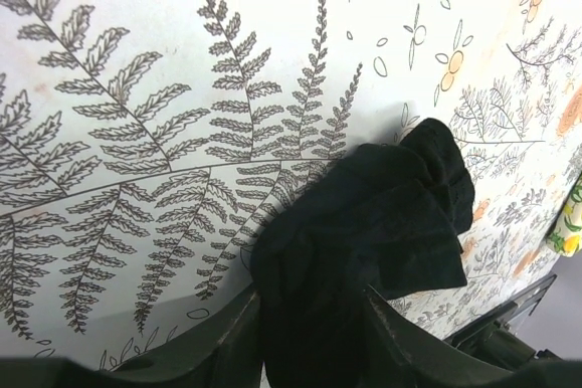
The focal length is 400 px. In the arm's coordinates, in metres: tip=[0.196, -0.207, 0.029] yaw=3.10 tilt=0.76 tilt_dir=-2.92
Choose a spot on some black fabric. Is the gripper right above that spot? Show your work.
Black fabric: at (380, 223)
Going straight down, the gripper lands at: (310, 292)
Offset right in the image ≈ 0.027 m
Offset up in the image ≈ 0.024 m
Image right, in the arm's axes = (cos(yaw), sin(yaw)) = (cos(3.10), sin(3.10)) = (-0.999, 0.042)
Image up, in the arm's axes = (-sin(yaw), cos(yaw)) = (-0.042, -0.999)
Move = offset right × image right + offset up × image up = 0.027 × (-0.999, 0.042) + 0.024 × (-0.042, -0.999) = (-0.028, -0.023) m
Target = tip + move = (0.196, -0.207) + (-0.028, -0.023) = (0.168, -0.230) m
Distance to move = √((-0.028)² + (-0.023)²) = 0.036 m
Lined up (within 0.02 m)? 0.036 ≥ 0.02, so no
